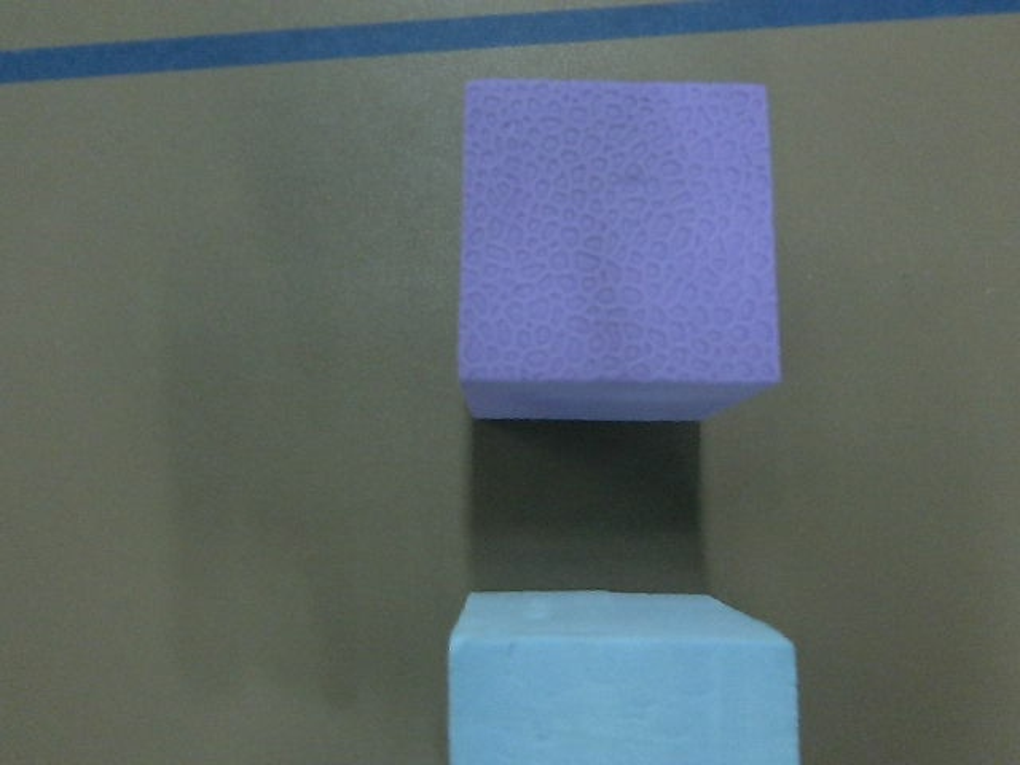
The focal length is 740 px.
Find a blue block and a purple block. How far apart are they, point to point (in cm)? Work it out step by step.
Blue block: pixel (564, 678), depth ≈ 12.8 cm
Purple block: pixel (617, 258), depth ≈ 14.0 cm
Gap in the image plane ≈ 7.6 cm
Depth gap = 14.0 - 12.8 = 1.2 cm
Distance = √(gap in the image plane² + depth gap²) = √(7.6² + 1.2²) = 7.7 cm
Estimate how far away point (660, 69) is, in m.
0.21
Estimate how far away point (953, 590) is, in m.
0.19
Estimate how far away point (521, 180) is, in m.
0.14
